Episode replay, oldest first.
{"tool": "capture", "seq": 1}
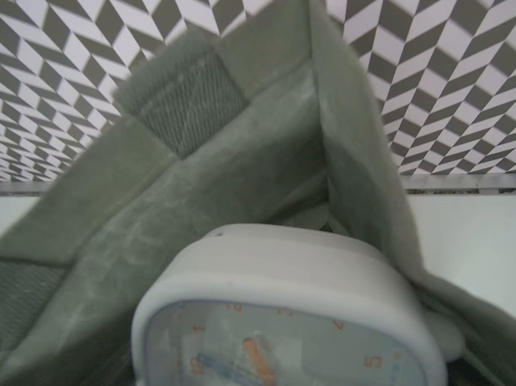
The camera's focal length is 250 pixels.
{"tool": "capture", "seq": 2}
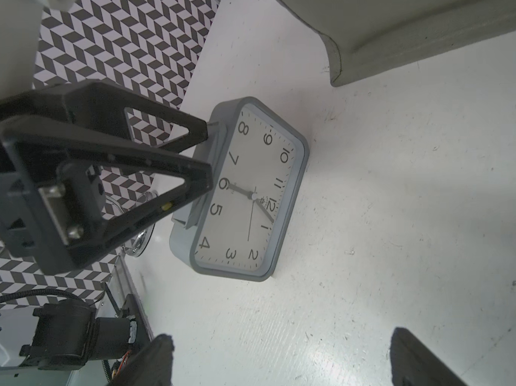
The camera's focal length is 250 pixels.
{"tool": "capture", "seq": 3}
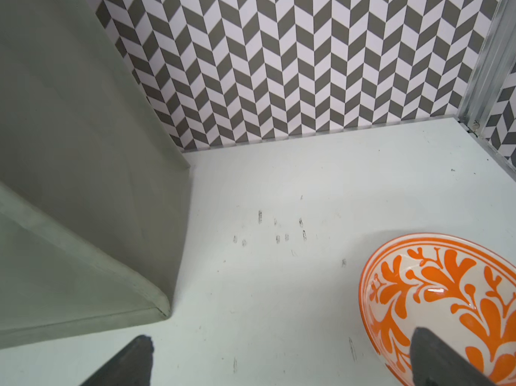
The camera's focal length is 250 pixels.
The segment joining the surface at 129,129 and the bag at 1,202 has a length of 0.145 m.
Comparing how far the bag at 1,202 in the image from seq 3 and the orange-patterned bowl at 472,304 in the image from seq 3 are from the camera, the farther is the orange-patterned bowl.
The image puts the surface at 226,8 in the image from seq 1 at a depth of 0.191 m.
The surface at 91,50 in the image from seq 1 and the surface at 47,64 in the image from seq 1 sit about 0.061 m from each other.
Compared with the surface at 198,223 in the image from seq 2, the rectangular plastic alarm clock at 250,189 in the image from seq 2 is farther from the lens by 0.030 m.
